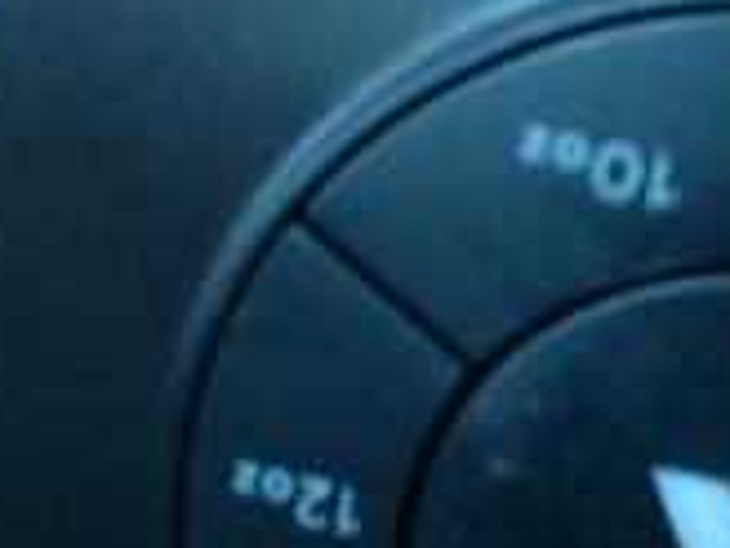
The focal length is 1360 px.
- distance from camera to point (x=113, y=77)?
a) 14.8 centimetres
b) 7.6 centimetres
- b) 7.6 centimetres
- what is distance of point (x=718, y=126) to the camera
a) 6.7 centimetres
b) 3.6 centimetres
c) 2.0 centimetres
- a) 6.7 centimetres
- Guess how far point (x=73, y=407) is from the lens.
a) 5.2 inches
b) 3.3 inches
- b) 3.3 inches
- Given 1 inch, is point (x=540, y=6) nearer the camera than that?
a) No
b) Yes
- a) No
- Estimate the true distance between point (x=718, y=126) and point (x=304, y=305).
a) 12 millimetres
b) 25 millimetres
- b) 25 millimetres
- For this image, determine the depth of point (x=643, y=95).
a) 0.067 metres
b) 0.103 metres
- a) 0.067 metres
